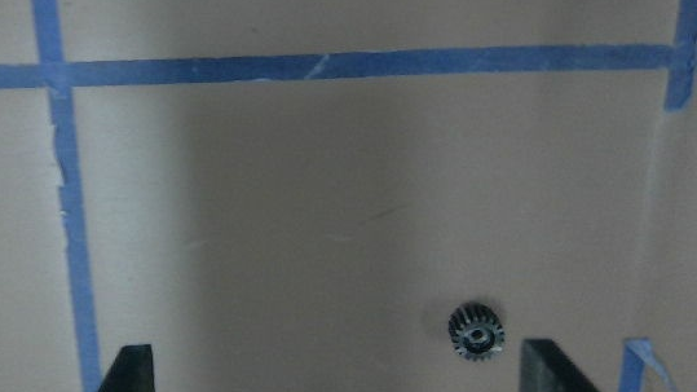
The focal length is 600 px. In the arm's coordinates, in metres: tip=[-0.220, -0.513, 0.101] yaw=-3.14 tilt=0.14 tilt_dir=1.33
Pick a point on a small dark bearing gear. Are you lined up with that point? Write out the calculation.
Small dark bearing gear: pixel (477, 331)
Going straight down, the gripper lands at: (325, 219)
Offset right in the picture ≈ 0.065 m
Offset up in the picture ≈ -0.051 m
Picture right, in the arm's axes = (cos(yaw), sin(yaw)) = (cos(-3.14), sin(-3.14)) = (-1.000, -0.002)
Picture up, in the arm's axes = (-sin(yaw), cos(yaw)) = (0.002, -1.000)
Move = offset right × picture right + offset up × picture up = 0.065 × (-1.000, -0.002) + (-0.051) × (0.002, -1.000) = (-0.065, 0.051) m
New position = tip + move = (-0.220, -0.513) + (-0.065, 0.051) = (-0.285, -0.462) m
Distance to move = √((-0.065)² + 0.051²) = 0.083 m
Lined up (within 0.02 m)? 0.083 ≥ 0.02, so no
